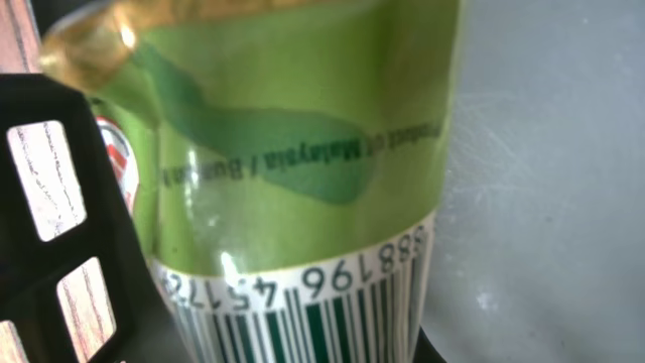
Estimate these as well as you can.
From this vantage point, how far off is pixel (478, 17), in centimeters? It's about 11.5 centimeters away.
